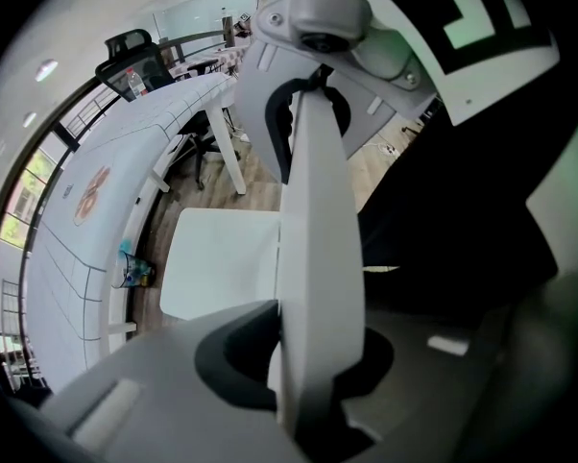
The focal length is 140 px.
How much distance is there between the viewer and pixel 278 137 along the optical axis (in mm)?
94

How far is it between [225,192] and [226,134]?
0.489 metres

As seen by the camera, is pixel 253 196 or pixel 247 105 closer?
pixel 247 105

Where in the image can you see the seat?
(217, 262)

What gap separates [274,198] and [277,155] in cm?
90.1

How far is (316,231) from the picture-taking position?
6.4 cm

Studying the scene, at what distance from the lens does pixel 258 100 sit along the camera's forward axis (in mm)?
69

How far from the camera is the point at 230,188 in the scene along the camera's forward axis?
100.0 centimetres

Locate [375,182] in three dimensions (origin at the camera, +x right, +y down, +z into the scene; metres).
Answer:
(0.747, -0.415, 1.106)

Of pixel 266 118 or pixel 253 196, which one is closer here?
pixel 266 118

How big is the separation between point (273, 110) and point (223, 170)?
1185 mm

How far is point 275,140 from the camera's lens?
95 mm

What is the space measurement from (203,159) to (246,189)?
1.877ft

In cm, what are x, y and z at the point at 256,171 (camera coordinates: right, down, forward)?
(-25.0, -46.8, 106.4)

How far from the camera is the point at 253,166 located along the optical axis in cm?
108.1

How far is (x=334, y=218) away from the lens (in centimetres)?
6.4

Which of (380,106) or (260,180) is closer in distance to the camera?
(380,106)

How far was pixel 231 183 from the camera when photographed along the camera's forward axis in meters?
1.016
